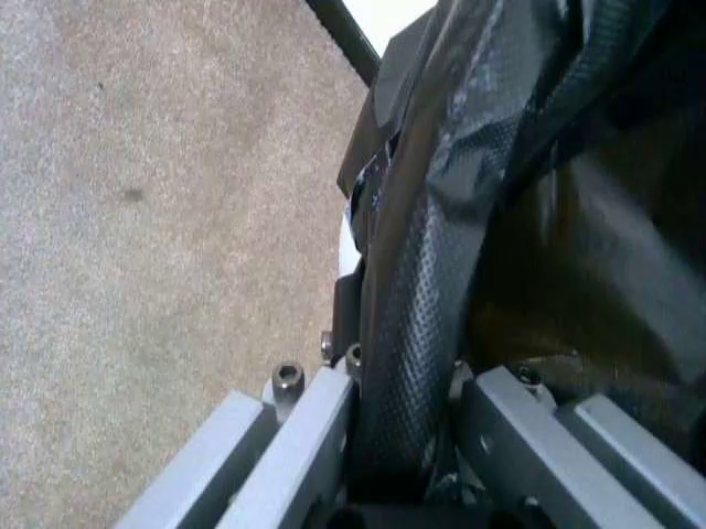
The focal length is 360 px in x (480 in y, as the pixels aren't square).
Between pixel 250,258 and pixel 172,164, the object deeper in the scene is pixel 250,258.
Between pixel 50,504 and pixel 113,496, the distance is 2.3in.
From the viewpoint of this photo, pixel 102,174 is 15.2in away.
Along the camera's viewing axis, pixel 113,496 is 16.3in out.
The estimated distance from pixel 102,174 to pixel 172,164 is 2.9in.
